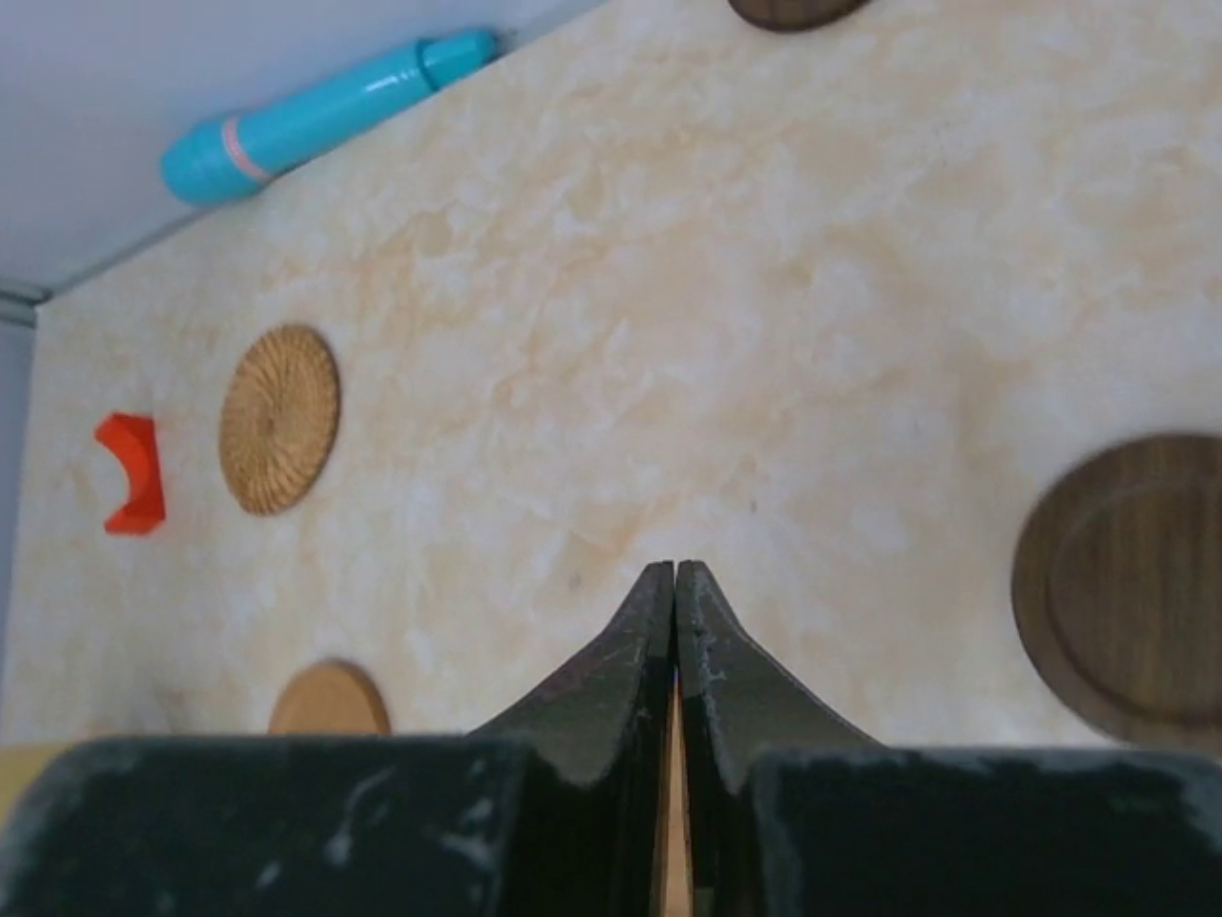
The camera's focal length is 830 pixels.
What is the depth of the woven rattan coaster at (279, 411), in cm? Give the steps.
Real size ≈ 10.7 cm
Opposite edges: (267, 514), (291, 326)
Size in the image = √((291 - 267)² + (514 - 326)²) = 190 px
Distance from the camera = focal length · real size / size in the image = 830 · 10.7 / 190 = 46.7 cm
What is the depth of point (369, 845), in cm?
3.1
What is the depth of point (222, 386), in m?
0.506
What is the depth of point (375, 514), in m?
0.415
